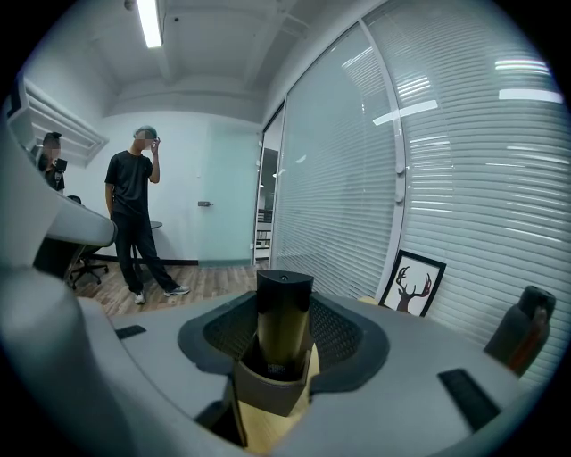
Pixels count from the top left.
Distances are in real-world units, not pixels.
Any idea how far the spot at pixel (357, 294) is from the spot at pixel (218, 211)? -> It's about 6.8 feet.
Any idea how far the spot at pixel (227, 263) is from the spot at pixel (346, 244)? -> It's about 6.9 feet.
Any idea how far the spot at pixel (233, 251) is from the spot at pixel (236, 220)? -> It's about 1.7 feet.
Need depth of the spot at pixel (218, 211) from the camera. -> I'd say 6.5 feet.
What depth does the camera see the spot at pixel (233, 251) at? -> Depth: 7.1 feet.
